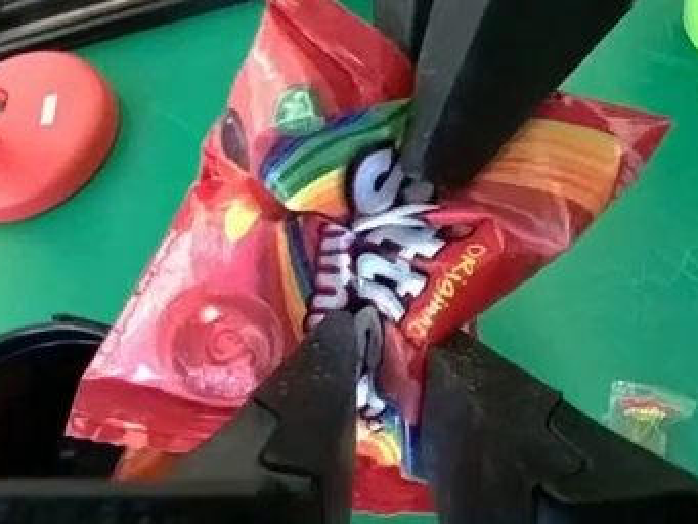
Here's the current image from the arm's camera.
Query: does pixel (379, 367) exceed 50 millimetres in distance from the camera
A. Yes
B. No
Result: A. Yes
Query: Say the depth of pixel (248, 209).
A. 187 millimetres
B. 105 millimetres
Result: B. 105 millimetres
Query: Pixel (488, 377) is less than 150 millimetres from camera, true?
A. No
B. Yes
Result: B. Yes
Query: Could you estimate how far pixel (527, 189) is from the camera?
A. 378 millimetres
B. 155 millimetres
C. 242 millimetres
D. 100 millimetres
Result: D. 100 millimetres
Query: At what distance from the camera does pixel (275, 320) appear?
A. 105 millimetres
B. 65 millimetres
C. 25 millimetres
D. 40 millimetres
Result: A. 105 millimetres
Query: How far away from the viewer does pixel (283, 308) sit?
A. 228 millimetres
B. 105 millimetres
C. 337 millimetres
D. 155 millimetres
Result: B. 105 millimetres
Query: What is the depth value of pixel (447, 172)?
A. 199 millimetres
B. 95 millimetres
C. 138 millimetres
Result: B. 95 millimetres
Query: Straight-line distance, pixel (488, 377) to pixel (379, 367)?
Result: 25 millimetres.
